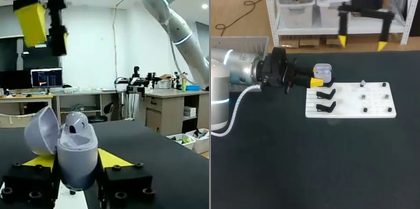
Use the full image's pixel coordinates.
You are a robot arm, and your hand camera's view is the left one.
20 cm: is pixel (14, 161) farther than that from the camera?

Yep

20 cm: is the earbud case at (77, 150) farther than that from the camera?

Nope

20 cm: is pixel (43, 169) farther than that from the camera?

Nope

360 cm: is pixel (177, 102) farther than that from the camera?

Nope

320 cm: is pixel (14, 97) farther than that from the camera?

Nope

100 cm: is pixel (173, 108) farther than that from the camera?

Yep

